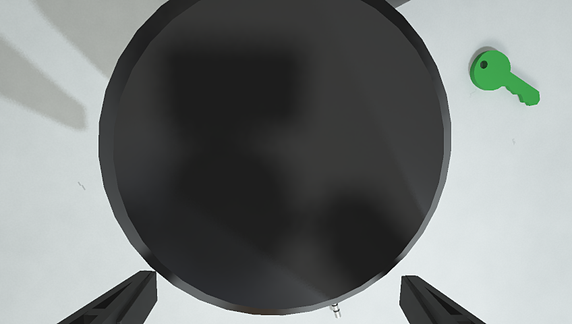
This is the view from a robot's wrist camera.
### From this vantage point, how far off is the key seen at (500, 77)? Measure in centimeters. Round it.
19 centimeters.

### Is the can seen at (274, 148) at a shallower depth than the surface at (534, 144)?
Yes

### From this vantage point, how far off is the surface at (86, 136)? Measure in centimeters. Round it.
It's roughly 17 centimeters from the lens.

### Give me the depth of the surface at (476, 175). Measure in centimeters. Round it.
20 centimeters, roughly.

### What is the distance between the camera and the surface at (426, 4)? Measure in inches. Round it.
Maybe 7 inches.

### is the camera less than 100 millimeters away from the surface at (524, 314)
No

